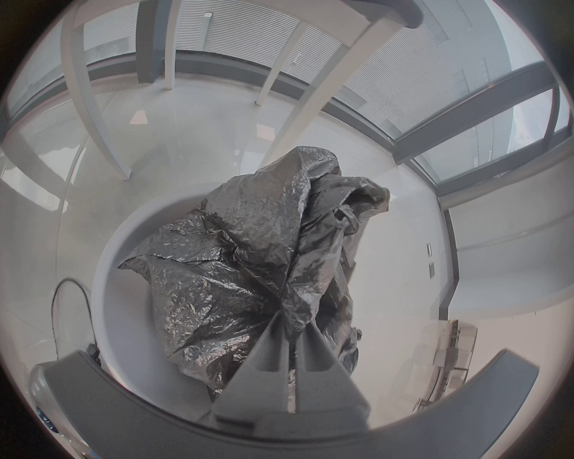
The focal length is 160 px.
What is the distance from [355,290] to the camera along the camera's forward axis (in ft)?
1.64

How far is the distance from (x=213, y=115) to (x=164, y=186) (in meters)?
0.28

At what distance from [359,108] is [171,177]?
96.3 centimetres

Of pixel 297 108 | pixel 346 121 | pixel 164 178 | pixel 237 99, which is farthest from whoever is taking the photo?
pixel 346 121

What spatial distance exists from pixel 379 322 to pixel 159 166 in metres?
0.92

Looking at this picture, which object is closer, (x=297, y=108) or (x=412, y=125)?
(x=297, y=108)

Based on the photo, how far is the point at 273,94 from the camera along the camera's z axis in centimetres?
52.0

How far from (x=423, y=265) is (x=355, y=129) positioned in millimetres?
1013

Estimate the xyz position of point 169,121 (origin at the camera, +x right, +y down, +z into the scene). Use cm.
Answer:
(-33.8, -31.4, 31.6)

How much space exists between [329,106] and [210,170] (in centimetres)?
66.8

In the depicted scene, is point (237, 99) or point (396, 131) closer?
point (237, 99)

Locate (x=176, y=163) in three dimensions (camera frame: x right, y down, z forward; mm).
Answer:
(-275, -167, 316)

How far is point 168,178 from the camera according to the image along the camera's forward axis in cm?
30.2

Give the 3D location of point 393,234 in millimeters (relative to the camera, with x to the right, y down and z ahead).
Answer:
(539, 17, 691)

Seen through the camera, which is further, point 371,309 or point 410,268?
point 410,268

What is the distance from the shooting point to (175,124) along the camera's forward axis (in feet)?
1.06

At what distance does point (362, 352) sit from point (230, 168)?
0.78 m

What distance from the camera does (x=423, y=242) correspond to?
0.92 m

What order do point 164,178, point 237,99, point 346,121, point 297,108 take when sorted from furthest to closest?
point 346,121 → point 237,99 → point 164,178 → point 297,108

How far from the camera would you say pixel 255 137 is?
43.5 centimetres

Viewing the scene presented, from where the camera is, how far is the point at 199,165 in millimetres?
344

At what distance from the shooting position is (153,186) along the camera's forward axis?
0.28 metres

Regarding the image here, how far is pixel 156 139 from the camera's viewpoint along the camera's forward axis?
0.30 m
